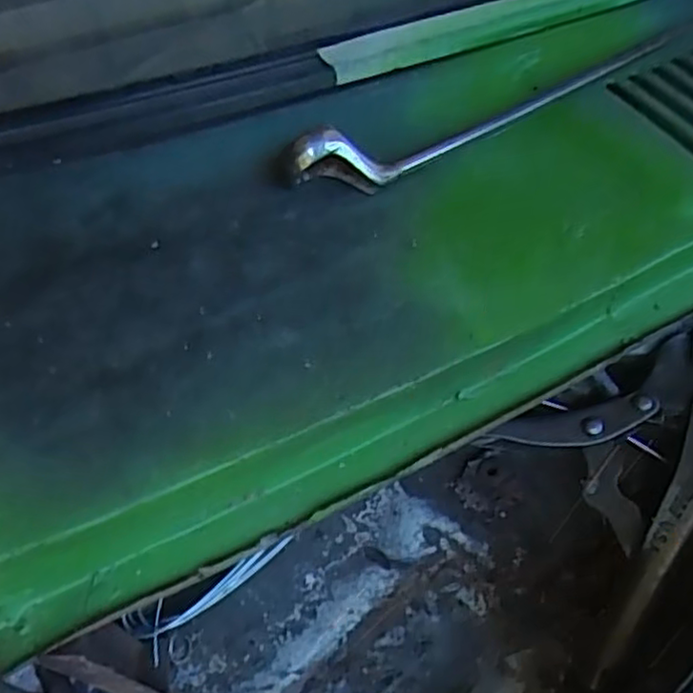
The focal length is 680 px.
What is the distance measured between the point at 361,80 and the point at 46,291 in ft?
0.530

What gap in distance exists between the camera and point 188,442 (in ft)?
0.747

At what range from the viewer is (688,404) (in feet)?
1.111

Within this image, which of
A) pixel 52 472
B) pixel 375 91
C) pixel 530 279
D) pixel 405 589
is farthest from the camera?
pixel 405 589

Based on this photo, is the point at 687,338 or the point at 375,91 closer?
the point at 375,91

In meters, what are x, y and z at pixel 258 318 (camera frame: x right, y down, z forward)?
(-0.033, -0.011, 0.258)

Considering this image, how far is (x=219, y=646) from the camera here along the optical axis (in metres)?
0.332

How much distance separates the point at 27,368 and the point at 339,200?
0.138 meters

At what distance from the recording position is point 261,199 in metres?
0.283

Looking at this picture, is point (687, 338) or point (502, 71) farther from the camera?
point (687, 338)

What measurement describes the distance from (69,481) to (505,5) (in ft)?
0.914

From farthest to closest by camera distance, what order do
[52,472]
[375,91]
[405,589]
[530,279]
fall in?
[405,589], [375,91], [530,279], [52,472]

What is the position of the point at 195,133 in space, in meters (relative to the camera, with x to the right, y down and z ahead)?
(-0.064, -0.090, 0.287)

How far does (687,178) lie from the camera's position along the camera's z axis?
29.8 centimetres

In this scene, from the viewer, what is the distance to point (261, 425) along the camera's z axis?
0.757ft

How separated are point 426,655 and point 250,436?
0.163m

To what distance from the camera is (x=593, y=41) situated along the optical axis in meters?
0.342

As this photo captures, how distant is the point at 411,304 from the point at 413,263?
0.067 feet

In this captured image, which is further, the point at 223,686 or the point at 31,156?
the point at 223,686

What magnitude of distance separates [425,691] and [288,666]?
66 mm

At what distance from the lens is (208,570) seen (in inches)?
8.96

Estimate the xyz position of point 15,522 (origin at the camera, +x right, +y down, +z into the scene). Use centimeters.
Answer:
(-10.1, 5.4, 21.0)

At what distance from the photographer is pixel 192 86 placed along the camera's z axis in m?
0.285
